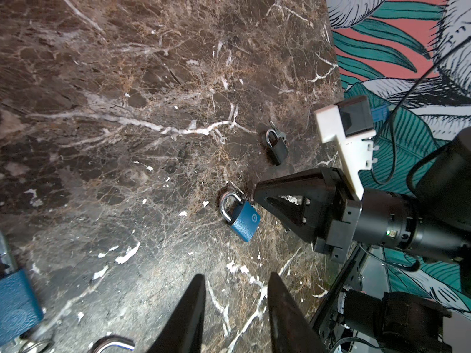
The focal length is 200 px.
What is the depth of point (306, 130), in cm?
37.5
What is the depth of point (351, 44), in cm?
52.8
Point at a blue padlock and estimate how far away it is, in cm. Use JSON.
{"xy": [244, 219], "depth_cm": 24.0}
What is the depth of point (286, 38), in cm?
35.5
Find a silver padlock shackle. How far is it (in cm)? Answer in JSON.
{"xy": [1, 244], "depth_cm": 12.3}
